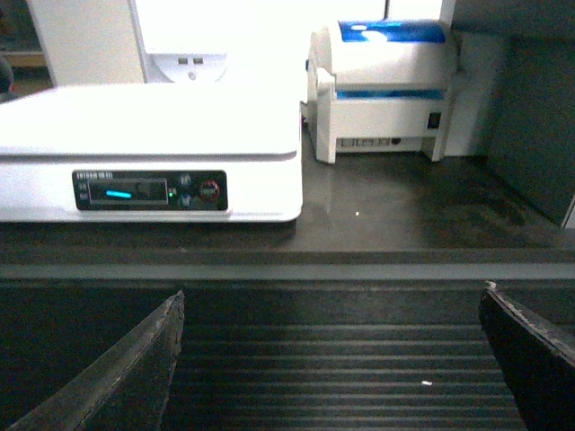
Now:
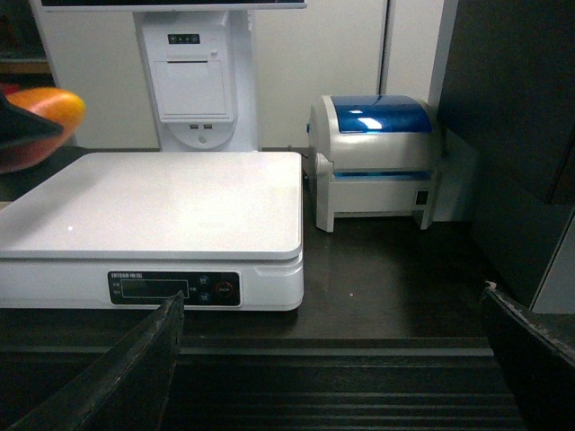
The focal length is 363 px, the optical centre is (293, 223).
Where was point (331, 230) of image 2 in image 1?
[332, 160]
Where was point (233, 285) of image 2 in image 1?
[219, 186]
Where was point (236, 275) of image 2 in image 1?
[223, 173]
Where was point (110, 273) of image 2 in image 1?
[75, 173]
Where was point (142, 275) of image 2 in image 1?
[112, 174]
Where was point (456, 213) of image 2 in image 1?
[471, 147]
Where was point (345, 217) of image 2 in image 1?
[348, 151]
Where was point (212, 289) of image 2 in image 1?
[195, 191]
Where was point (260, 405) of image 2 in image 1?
[252, 339]
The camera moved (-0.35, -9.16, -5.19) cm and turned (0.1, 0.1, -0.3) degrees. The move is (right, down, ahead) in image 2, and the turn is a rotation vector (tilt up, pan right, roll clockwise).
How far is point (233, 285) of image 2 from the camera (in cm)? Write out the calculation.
Same point in image 1: (219, 186)
Lens distortion: small
With the camera's turn undone = (219, 186) rotated by (-0.1, -0.1, 0.3) degrees = (219, 186)
Parallax in y = 186 - 285 = -99 px
Pixels from centre = 186 - 223 = -37 px
Depth = (focal length * move down - pixels from centre * move ahead) / parallax = (363 * (-9.16) - (-37) * (-5.19)) / (-99) = (-3325.08 - 192.03) / (-99) = -3517.11 / (-99) = 35.5 cm
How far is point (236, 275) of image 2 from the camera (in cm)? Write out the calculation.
Same point in image 1: (223, 173)
Lens distortion: small
With the camera's turn undone = (223, 173) rotated by (-0.1, -0.1, 0.3) degrees = (223, 173)
Parallax in y = 173 - 275 = -102 px
Pixels from centre = 173 - 223 = -50 px
Depth = (focal length * move down - pixels from centre * move ahead) / parallax = (363 * (-9.16) - (-50) * (-5.19)) / (-102) = (-3325.08 - 259.5) / (-102) = -3584.58 / (-102) = 35.1 cm
